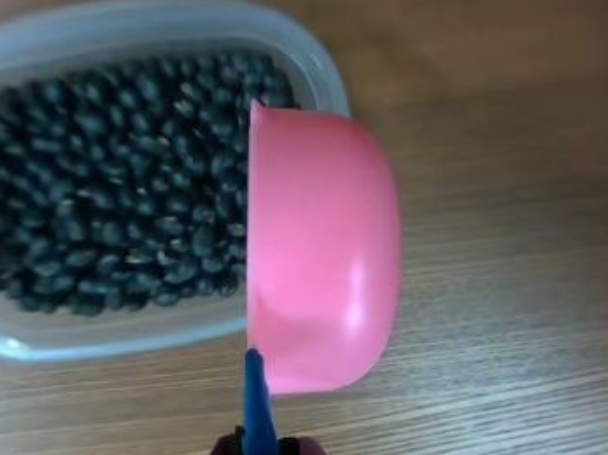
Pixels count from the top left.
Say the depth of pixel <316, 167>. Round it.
11 cm from the camera.
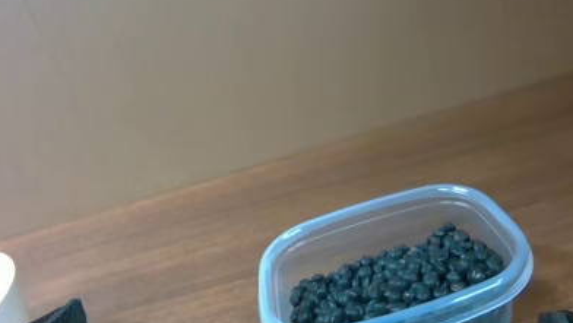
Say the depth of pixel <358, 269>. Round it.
33 cm from the camera.
